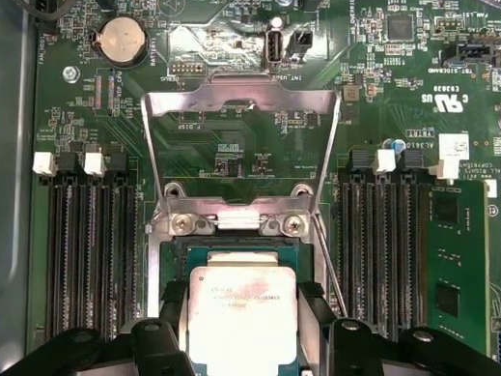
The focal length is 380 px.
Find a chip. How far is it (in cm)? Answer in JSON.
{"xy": [399, 23], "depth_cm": 16.9}
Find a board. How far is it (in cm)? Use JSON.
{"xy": [377, 49], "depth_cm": 16.9}
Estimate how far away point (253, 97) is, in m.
0.168
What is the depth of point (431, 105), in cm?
16.7
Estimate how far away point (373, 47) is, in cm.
16.9
